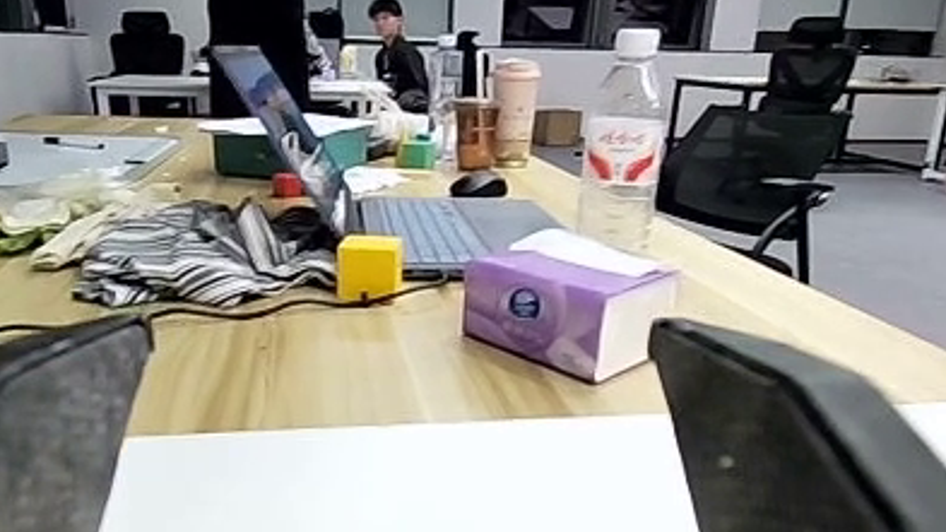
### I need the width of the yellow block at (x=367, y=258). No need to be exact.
5 cm

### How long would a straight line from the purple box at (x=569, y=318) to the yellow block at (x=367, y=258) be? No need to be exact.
18 cm

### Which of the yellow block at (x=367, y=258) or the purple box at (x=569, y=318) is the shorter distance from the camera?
the purple box

